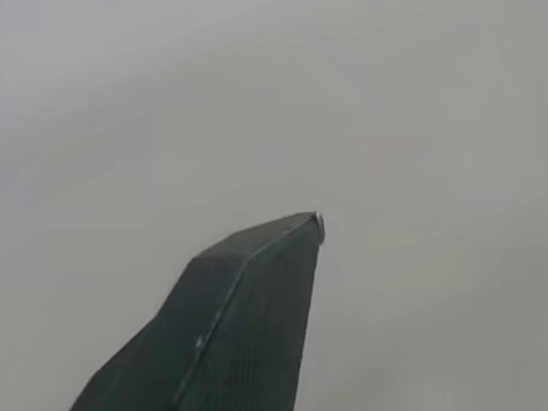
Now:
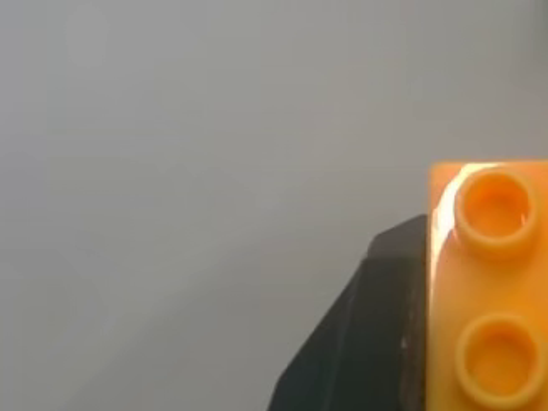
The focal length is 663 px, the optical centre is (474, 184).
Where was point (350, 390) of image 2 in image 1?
on the gripper
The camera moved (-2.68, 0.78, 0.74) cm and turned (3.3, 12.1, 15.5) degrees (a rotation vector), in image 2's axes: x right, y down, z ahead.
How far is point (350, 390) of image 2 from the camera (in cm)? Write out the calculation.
Same point in image 1: it moves with the camera, so can't triangulate
Depth: about 6.1 cm
